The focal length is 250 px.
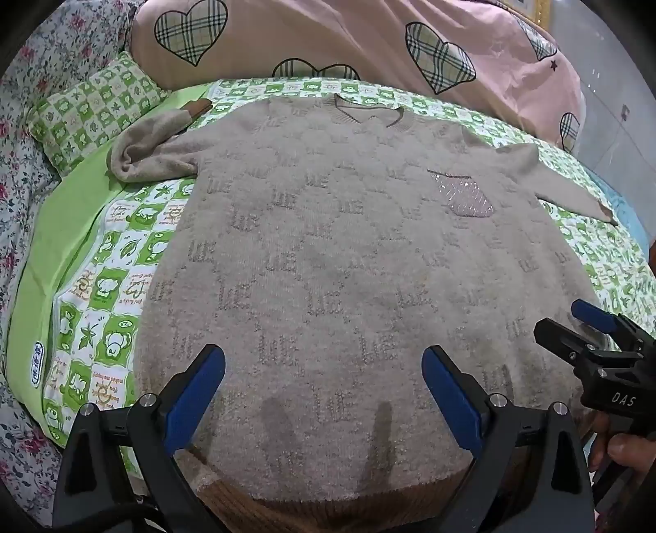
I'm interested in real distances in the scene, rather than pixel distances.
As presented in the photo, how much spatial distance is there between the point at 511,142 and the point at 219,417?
26.23 inches

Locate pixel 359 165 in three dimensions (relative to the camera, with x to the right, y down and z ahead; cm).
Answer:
(4.4, -13.4, 28.6)

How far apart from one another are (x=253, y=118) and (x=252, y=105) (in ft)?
0.149

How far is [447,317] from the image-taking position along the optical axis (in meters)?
0.175

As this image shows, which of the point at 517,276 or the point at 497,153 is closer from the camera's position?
the point at 517,276

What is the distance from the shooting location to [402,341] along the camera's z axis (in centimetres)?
16.4

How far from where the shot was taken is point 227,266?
190mm

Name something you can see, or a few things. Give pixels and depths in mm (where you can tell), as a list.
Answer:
- floral blanket (24, 172)
- sparkly pink chest pocket (463, 192): 283 mm
- small green checked pillow (90, 107)
- beige knit sweater (328, 254): 204 mm
- green checked sheet (110, 295): 169 mm

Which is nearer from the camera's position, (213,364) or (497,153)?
(213,364)

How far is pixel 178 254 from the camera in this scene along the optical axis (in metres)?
0.191

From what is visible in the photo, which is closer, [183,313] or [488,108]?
[183,313]

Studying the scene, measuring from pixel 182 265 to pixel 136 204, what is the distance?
0.462ft

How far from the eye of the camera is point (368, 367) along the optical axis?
154 mm

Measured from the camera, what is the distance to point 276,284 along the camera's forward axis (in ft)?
0.606

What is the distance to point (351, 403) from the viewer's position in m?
0.140

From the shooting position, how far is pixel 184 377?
8.1 centimetres

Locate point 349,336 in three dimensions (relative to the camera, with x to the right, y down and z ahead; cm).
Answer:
(1.8, 4.0, 16.5)

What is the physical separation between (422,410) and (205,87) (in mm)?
689
